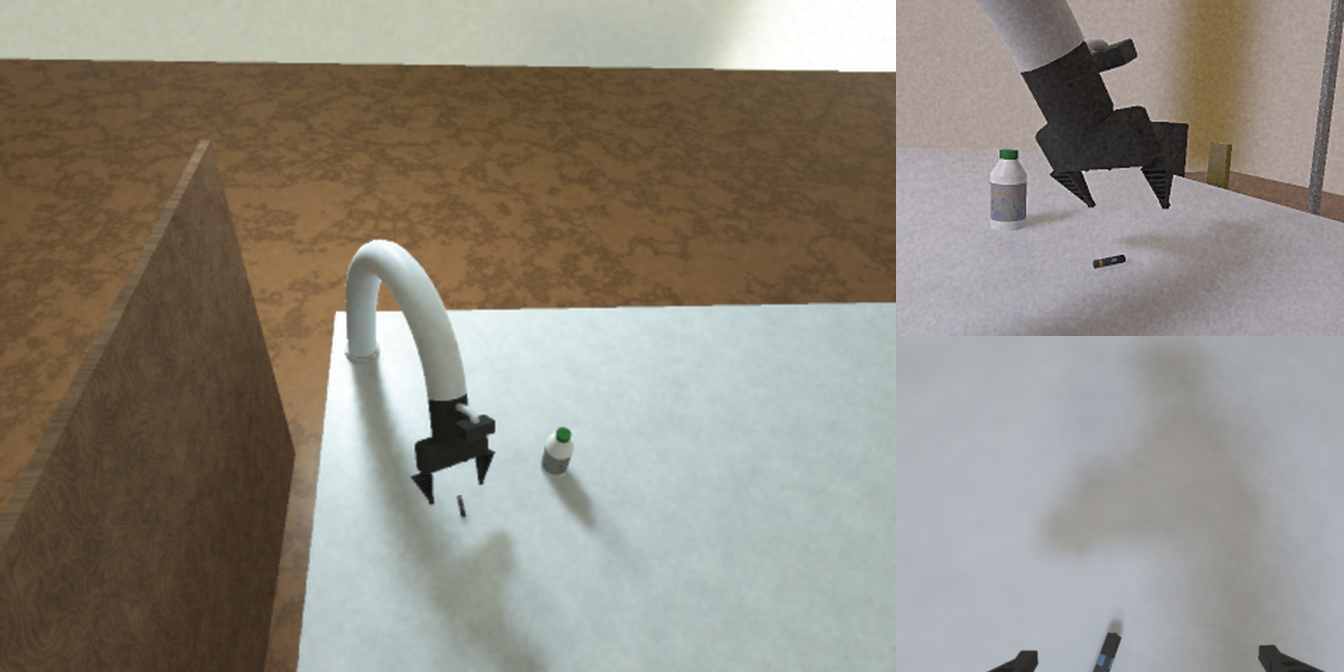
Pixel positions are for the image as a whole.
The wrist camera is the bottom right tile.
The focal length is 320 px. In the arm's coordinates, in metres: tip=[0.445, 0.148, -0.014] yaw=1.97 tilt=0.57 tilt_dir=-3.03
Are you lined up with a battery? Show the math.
Battery: pixel (1102, 670)
Going straight down, the gripper lands at: (1128, 657)
Offset right in the image ≈ -0.018 m
Offset up in the image ≈ -0.007 m
Image right, in the arm's axes = (cos(yaw), sin(yaw)) = (cos(1.97), sin(1.97)) = (-0.389, 0.921)
Image up, in the arm's axes = (-sin(yaw), cos(yaw)) = (-0.921, -0.389)
Move = offset right * image right + offset up * image up = -0.018 * (-0.389, 0.921) + (-0.007) * (-0.921, -0.389) = (0.013, -0.014) m
New position = tip + move = (0.445, 0.148) + (0.013, -0.014) = (0.458, 0.134) m
Distance to move = sqrt(0.013^2 + (-0.014)^2) = 0.019 m
Lined up (within 0.02 m)? 0.019 < 0.02, so yes
